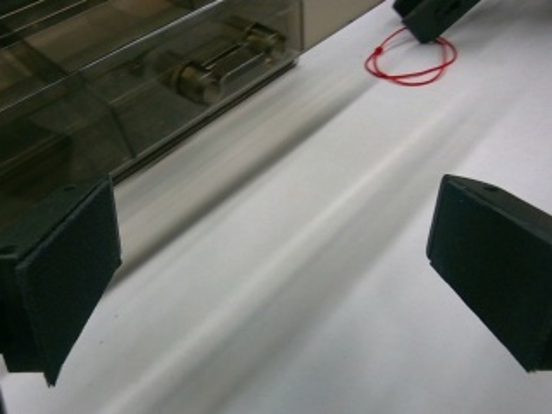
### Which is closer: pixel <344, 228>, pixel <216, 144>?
Pixel <344, 228>.

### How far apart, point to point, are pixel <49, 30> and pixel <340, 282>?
Approximately 25.0 centimeters.

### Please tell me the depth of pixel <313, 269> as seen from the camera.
Approximately 15.4 centimeters.

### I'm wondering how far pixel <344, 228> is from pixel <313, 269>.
Approximately 2.5 centimeters.

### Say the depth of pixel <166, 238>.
Approximately 17.3 centimeters.

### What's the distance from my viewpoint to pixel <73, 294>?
Approximately 7.1 centimeters.

